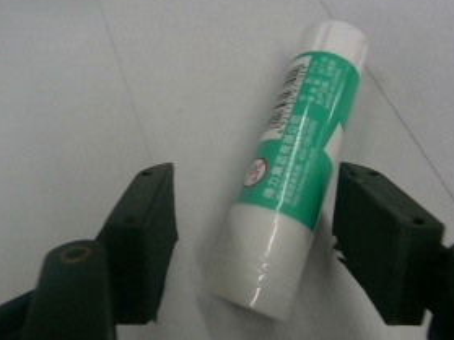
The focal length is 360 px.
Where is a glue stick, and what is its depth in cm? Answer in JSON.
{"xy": [266, 238], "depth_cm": 9.3}
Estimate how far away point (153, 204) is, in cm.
7.5
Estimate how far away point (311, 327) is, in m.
0.108
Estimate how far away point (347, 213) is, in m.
0.090
